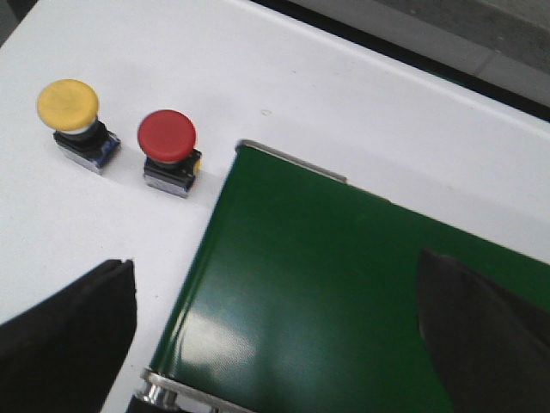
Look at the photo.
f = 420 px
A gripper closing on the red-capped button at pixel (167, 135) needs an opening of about 1.5 in.
